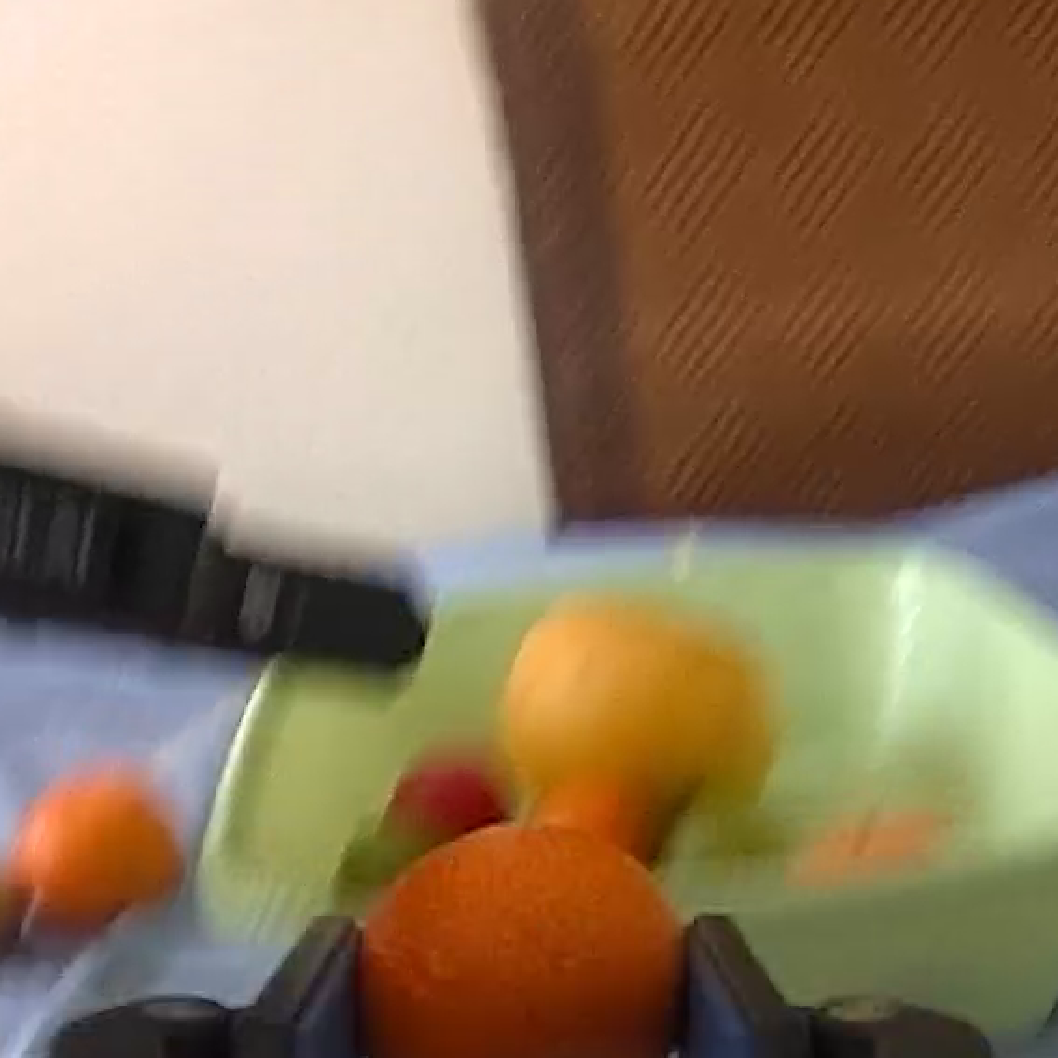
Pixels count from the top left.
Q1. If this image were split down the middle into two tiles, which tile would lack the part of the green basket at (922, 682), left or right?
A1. left

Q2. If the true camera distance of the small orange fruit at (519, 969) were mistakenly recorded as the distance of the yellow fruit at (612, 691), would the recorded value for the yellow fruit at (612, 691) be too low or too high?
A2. too low

